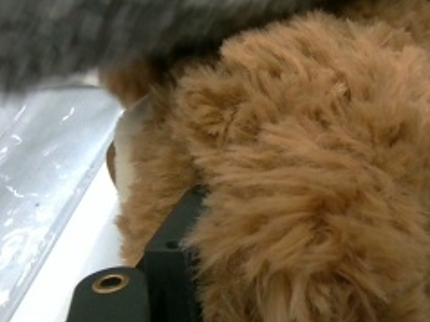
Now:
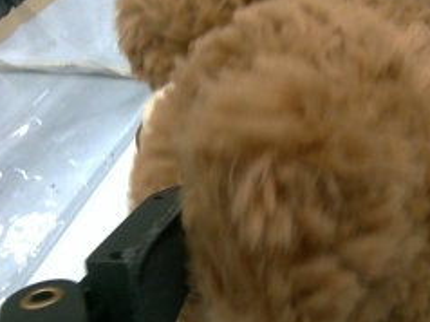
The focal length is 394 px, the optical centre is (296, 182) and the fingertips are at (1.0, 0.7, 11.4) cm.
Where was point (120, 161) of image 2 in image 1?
[100, 172]
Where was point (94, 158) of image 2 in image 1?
[76, 171]
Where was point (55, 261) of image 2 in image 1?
[50, 269]
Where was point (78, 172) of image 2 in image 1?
[63, 185]
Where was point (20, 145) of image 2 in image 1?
[4, 165]
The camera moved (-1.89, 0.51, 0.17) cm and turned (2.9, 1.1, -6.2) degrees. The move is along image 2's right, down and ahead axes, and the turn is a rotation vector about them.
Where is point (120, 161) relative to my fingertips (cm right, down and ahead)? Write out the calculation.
Match in image 1: (100, 172)
Lens distortion: small
With the camera's turn undone = (100, 172) rotated by (-2.9, -1.1, 6.2) degrees = (92, 170)
Parallax in x = 92 − 120 = -28 px
Pixels from centre = 92 − 296 = -204 px
Depth = (focal length × move right − pixels from centre × move ahead) ÷ parallax = (394 × (-1.89) − (-204) × 0.17) ÷ (-28) = (-744.66 − (-34.68)) ÷ (-28) = -709.98 ÷ (-28) = 25.4 cm
Right of the camera ≈ -11.5 cm
Down from the camera ≈ -1.4 cm
Offset = (right, down, depth) − fingertips = (-11.5, -1.4, 25.4) − (1.0, 0.7, 11.4) = (-12.5, -2.1, 14.0) cm
If I closed now, would that point be between the fingertips? no
